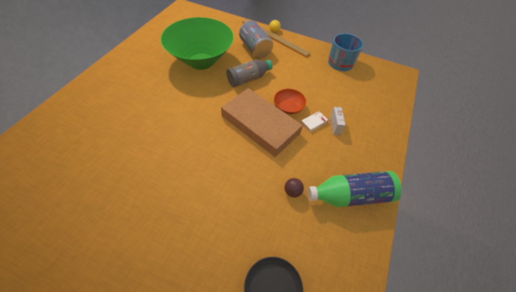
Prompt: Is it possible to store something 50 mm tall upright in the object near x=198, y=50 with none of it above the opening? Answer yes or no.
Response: yes

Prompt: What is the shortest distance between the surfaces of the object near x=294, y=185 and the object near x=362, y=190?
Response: about 8 mm

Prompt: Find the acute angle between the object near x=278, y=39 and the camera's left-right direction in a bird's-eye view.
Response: about 41°

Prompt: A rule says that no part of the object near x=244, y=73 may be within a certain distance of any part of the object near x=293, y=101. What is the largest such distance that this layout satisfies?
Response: about 82 mm

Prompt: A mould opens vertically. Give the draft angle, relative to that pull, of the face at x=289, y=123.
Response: about 90°

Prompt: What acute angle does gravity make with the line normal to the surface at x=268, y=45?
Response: about 90°

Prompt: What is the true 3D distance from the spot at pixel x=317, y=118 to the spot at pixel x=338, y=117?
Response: about 57 mm

